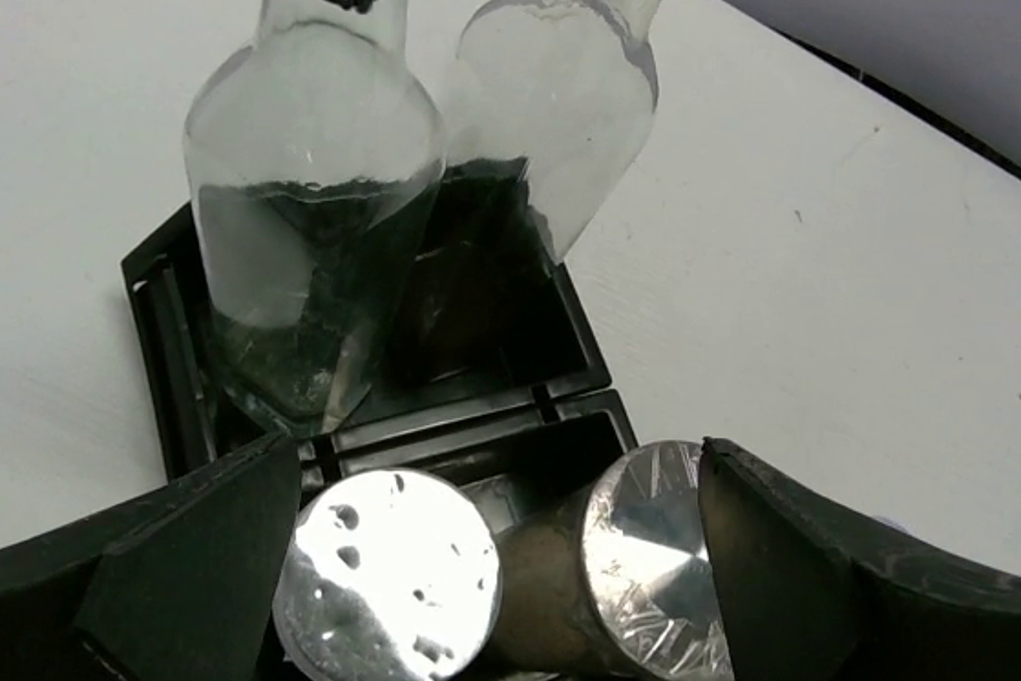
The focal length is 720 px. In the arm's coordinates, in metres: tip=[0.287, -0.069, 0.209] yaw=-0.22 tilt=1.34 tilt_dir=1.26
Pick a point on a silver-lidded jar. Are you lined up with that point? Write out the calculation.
Silver-lidded jar: at (386, 594)
Where the gripper would land if lowered vertically: (433, 511)
Error right in the picture ≈ -0.010 m
Error up in the picture ≈ -0.022 m
Picture right, in the arm's axes = (cos(yaw), sin(yaw)) = (cos(-0.22), sin(-0.22)) = (0.976, -0.218)
Picture up, in the arm's axes = (-sin(yaw), cos(yaw)) = (0.218, 0.976)
Move = error right × picture right + error up × picture up = -0.010 × (0.976, -0.218) + (-0.022) × (0.218, 0.976) = (-0.015, -0.019) m
Goal = tip + move = (0.287, -0.069) + (-0.015, -0.019) = (0.272, -0.088) m
Distance to move = √((-0.015)² + (-0.019)²) = 0.024 m
Lined up (within 0.02 m)? 0.024 ≥ 0.02, so no
